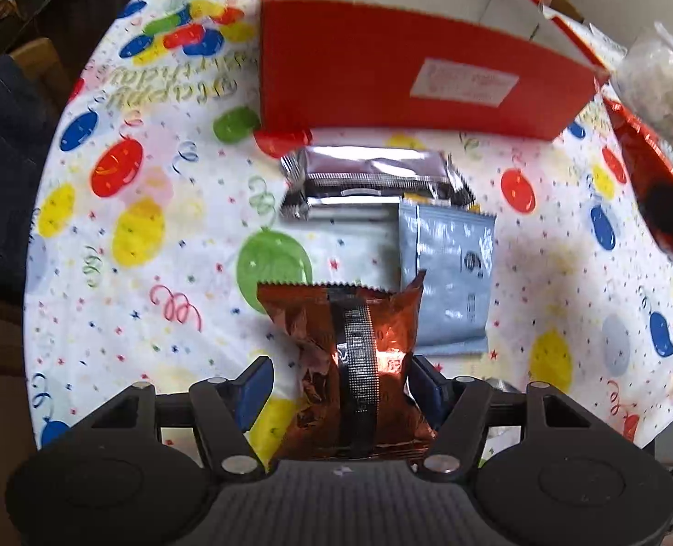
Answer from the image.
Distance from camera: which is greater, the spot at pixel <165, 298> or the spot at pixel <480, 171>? spot at pixel <480, 171>
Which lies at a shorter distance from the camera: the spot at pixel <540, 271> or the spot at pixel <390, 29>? spot at pixel <390, 29>
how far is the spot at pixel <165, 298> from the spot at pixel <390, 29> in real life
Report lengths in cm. 20.1
